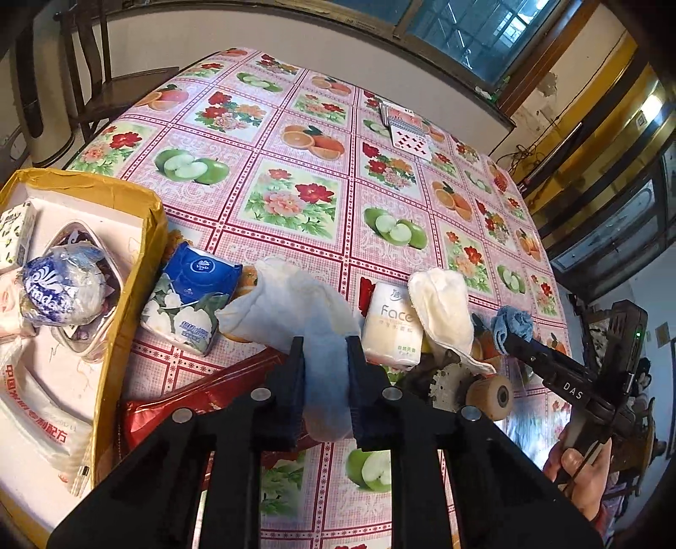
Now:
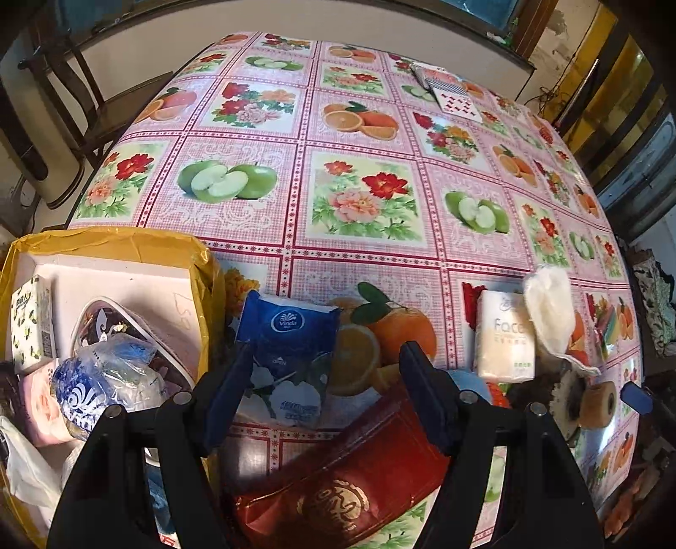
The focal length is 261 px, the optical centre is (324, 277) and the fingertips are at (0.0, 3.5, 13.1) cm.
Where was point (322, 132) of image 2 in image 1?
[276, 146]
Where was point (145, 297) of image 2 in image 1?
[108, 236]
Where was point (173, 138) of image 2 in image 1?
[160, 126]
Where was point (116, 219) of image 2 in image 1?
[102, 175]
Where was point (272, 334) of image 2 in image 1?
[189, 272]
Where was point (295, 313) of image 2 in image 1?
[209, 261]
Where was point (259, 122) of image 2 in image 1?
[229, 128]
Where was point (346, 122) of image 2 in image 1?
[299, 141]
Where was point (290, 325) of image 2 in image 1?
[203, 268]
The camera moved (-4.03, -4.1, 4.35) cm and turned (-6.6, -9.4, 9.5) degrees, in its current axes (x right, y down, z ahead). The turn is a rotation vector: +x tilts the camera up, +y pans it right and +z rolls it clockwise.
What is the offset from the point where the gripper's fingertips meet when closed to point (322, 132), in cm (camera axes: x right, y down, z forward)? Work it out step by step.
Same point in image 1: (276, 146)
Lens distortion: too large to triangulate
Depth ≈ 24.1 cm
Right of the camera ≈ -0.2 cm
Down from the camera ≈ -14.9 cm
From the fingertips = (right, down, depth) − fingertips = (-0.2, -14.9, 24.1) − (0.0, 3.5, 13.1) = (-0.2, -18.4, 11.0) cm
Is that point where the fingertips would close? no
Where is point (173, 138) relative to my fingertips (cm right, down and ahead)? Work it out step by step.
Same point in image 1: (160, 126)
Lens distortion: too large to triangulate
Depth ≈ 20.5 cm
Right of the camera ≈ -15.5 cm
Down from the camera ≈ -14.1 cm
From the fingertips = (right, down, depth) − fingertips = (-15.5, -14.1, 20.5) − (0.0, 3.5, 13.1) = (-15.5, -17.6, 7.4) cm
Is that point where the fingertips would close? no
